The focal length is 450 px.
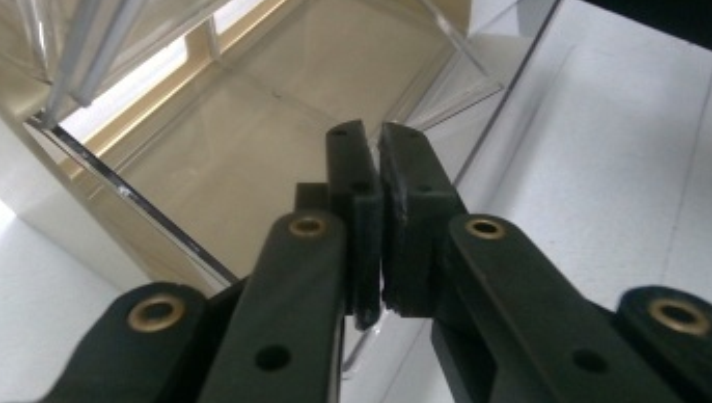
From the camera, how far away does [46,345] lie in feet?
0.59

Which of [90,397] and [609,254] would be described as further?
[609,254]

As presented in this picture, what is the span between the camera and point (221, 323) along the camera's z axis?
6.9 centimetres

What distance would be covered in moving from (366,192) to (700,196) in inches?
10.28

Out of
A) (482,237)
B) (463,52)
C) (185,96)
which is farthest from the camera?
(463,52)

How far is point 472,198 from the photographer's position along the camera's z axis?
244 millimetres

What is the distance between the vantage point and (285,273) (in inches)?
2.75

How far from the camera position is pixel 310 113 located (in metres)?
0.26

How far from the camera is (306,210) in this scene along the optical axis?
8.7 cm

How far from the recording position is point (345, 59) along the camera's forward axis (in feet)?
0.94

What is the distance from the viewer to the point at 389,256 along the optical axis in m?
0.09

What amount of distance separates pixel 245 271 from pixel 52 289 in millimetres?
84

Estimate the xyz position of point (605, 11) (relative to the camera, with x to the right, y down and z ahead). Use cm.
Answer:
(19.2, -14.6, 35.2)

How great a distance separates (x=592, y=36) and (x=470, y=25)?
0.300ft

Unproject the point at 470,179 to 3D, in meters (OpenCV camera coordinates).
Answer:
(0.063, -0.012, 0.251)

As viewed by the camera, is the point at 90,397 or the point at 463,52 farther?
the point at 463,52

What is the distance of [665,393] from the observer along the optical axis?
51 millimetres

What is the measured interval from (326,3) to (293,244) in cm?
27.9

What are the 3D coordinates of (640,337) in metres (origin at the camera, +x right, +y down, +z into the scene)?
(0.039, 0.019, 0.062)

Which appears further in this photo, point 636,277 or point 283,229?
point 636,277

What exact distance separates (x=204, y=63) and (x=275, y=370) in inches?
9.70

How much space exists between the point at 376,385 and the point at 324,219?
127 mm

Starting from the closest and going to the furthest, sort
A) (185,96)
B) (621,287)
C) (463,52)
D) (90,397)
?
(90,397) → (621,287) → (185,96) → (463,52)
